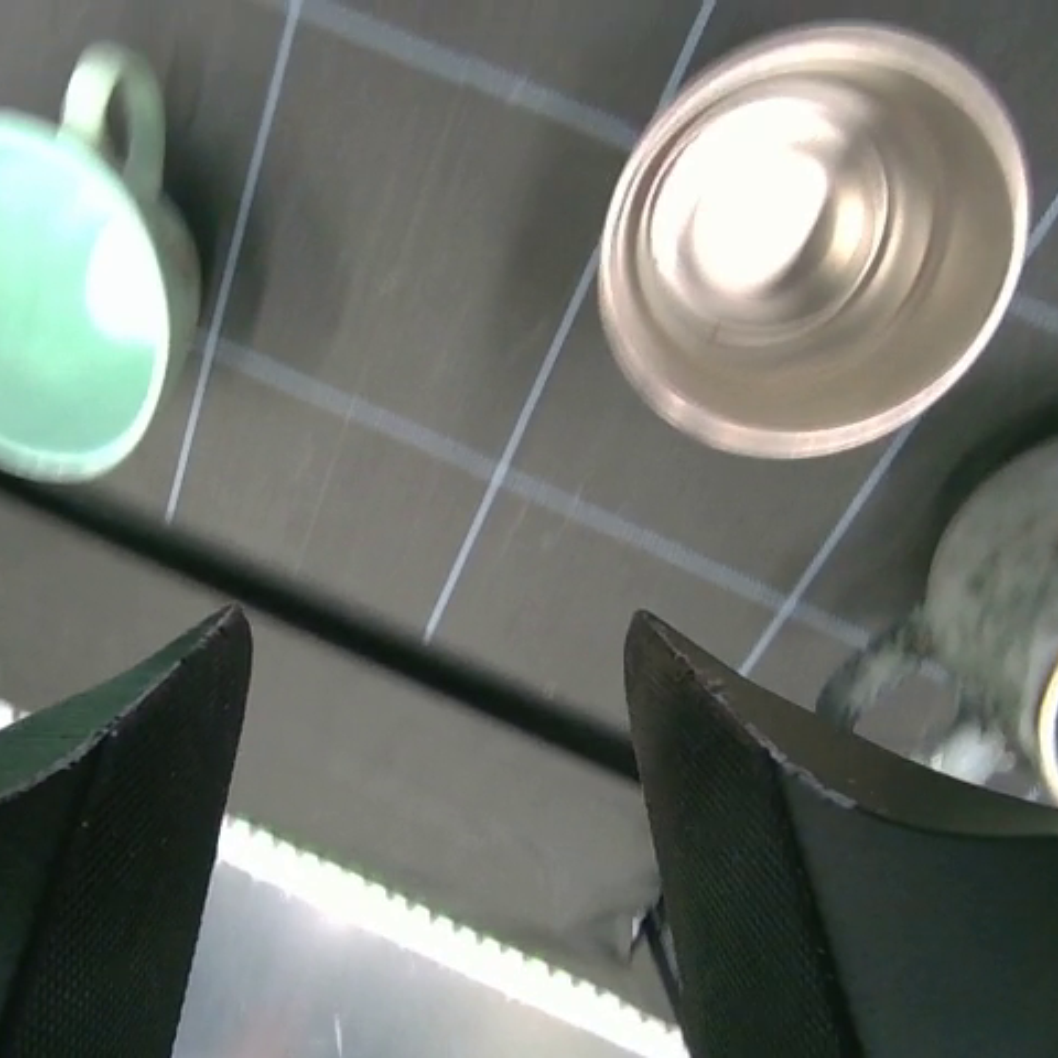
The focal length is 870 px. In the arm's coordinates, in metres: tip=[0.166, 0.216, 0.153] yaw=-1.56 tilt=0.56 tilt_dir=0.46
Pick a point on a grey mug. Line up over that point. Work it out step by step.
Grey mug: pixel (1043, 629)
Spot straight below the gripper: (557, 429)
Offset right in the picture ≈ 0.118 m
Offset up in the picture ≈ -0.015 m
Picture right, in the arm's axes = (cos(yaw), sin(yaw)) = (cos(-1.56), sin(-1.56)) = (0.011, -1.000)
Picture up, in the arm's axes = (-sin(yaw), cos(yaw)) = (1.000, 0.011)
Move = offset right * picture right + offset up * picture up = 0.118 * (0.011, -1.000) + (-0.015) * (1.000, 0.011) = (-0.014, -0.118) m
Goal = tip + move = (0.166, 0.216) + (-0.014, -0.118) = (0.152, 0.098) m
Distance to move = sqrt((-0.014)^2 + (-0.118)^2) = 0.119 m
Lined up to begin with (within 0.02 m)? 0.119 >= 0.02, so no
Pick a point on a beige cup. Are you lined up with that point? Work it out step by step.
Beige cup: pixel (816, 232)
Spot straight below the gripper: (557, 429)
Offset right in the picture ≈ 0.069 m
Offset up in the picture ≈ 0.061 m
Picture right, in the arm's axes = (cos(yaw), sin(yaw)) = (cos(-1.56), sin(-1.56)) = (0.011, -1.000)
Picture up, in the arm's axes = (-sin(yaw), cos(yaw)) = (1.000, 0.011)
Move = offset right * picture right + offset up * picture up = 0.069 * (0.011, -1.000) + 0.061 * (1.000, 0.011) = (0.062, -0.068) m
Goal = tip + move = (0.166, 0.216) + (0.062, -0.068) = (0.228, 0.148) m
Distance to move = sqrt(0.062^2 + (-0.068)^2) = 0.092 m
Lined up (within 0.02 m)? 0.092 >= 0.02, so no
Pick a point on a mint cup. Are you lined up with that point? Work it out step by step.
Mint cup: pixel (40, 298)
Spot straight below the gripper: (557, 429)
Offset right in the picture ≈ -0.166 m
Offset up in the picture ≈ 0.037 m
Picture right, in the arm's axes = (cos(yaw), sin(yaw)) = (cos(-1.56), sin(-1.56)) = (0.011, -1.000)
Picture up, in the arm's axes = (-sin(yaw), cos(yaw)) = (1.000, 0.011)
Move = offset right * picture right + offset up * picture up = -0.166 * (0.011, -1.000) + 0.037 * (1.000, 0.011) = (0.035, 0.166) m
Goal = tip + move = (0.166, 0.216) + (0.035, 0.166) = (0.201, 0.382) m
Distance to move = sqrt(0.035^2 + 0.166^2) = 0.170 m
Lined up (within 0.02 m)? 0.170 >= 0.02, so no
